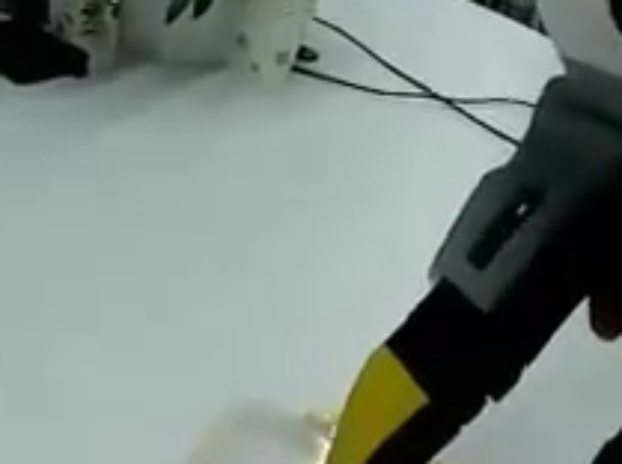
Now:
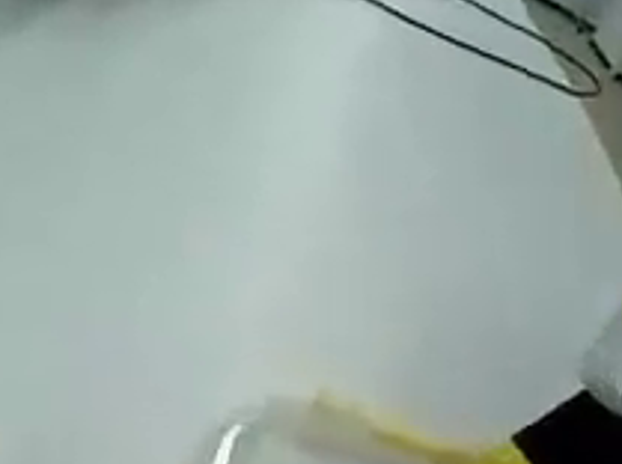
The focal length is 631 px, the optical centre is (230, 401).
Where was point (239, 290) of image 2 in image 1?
[292, 349]
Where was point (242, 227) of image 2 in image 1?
[305, 299]
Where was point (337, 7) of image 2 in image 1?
[429, 117]
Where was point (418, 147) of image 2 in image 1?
hidden
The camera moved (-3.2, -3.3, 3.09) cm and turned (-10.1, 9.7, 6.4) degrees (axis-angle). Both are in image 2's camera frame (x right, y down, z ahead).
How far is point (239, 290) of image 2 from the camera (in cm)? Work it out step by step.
Match in image 1: (292, 349)
Lens distortion: small
Without the rotation = (292, 349) rotated by (10.1, -9.7, -6.4) degrees = (172, 233)
Parallax in x = 172 − 239 = -67 px
Pixels from centre = 172 − 230 = -58 px
Depth = (focal length × move right − pixels from centre × move ahead) / parallax = (631 × (-3.2) − (-58) × 3.09) / (-67) = (-2019.2 − (-179.22)) / (-67) = -1839.98 / (-67) = 27.5 cm
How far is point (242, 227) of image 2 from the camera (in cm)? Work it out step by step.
Match in image 1: (305, 299)
Lens distortion: small
Without the rotation = (305, 299) rotated by (10.1, -9.7, -6.4) degrees = (180, 179)
Parallax in x = 180 − 242 = -62 px
Pixels from centre = 180 − 230 = -50 px
Depth = (focal length × move right − pixels from centre × move ahead) / parallax = (631 × (-3.2) − (-50) × 3.09) / (-62) = (-2019.2 − (-154.5)) / (-62) = -1864.7 / (-62) = 30.1 cm
